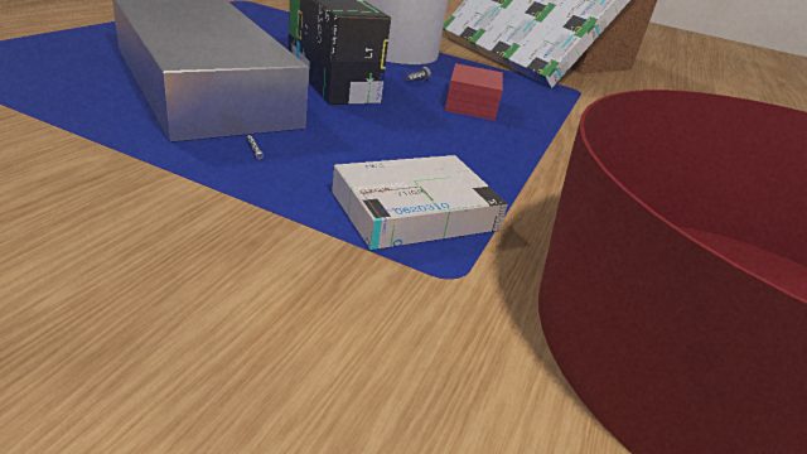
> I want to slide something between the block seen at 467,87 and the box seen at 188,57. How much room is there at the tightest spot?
0.118 m
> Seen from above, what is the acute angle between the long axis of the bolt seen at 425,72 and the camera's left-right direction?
48 deg
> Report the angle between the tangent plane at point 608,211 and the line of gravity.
3 deg
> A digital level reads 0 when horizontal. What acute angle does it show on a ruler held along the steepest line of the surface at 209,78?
90 deg
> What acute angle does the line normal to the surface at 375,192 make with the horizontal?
90 deg
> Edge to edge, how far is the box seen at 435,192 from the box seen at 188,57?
0.079 m
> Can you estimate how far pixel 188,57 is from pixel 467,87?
0.195 m
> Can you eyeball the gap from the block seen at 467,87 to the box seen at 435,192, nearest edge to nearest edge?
0.115 m
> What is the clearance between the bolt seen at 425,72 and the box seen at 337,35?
0.041 m
